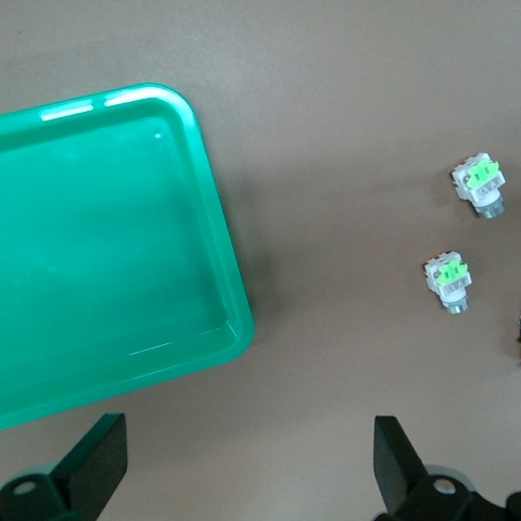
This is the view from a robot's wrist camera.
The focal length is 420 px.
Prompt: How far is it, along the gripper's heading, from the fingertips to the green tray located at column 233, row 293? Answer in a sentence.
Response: Projected onto the approach axis, the distance from the fingertips to the green tray located at column 233, row 293 comes to 23.8 cm.

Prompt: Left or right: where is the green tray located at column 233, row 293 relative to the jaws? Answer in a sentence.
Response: The green tray located at column 233, row 293 lies to the gripper's left.

